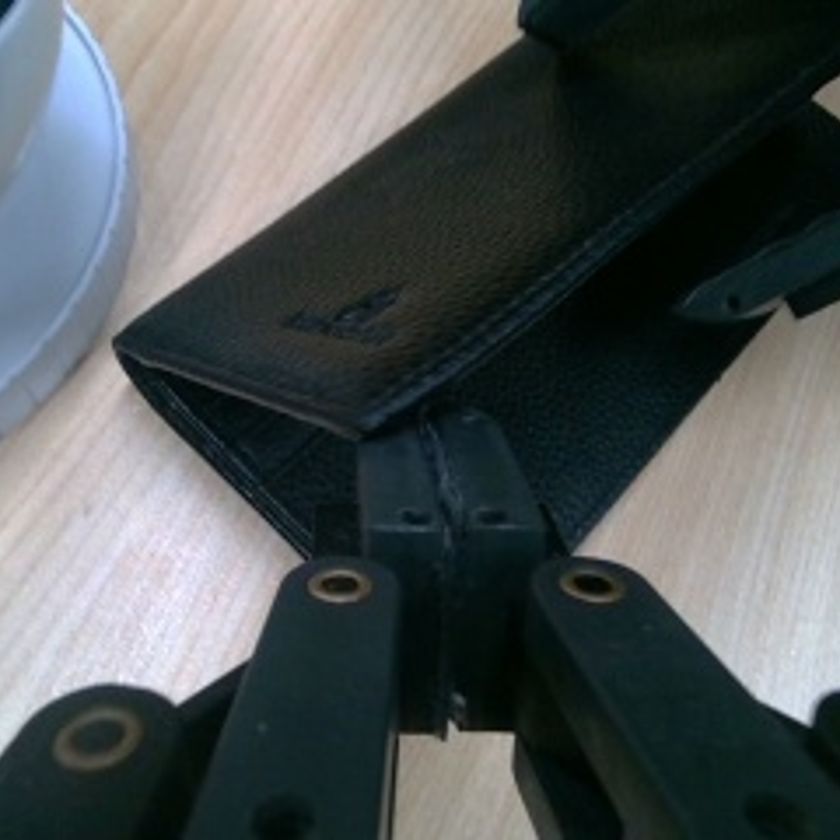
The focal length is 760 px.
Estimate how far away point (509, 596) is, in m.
0.080
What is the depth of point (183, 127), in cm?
19.9
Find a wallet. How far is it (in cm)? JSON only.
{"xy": [474, 274], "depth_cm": 11.5}
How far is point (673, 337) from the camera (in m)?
0.181
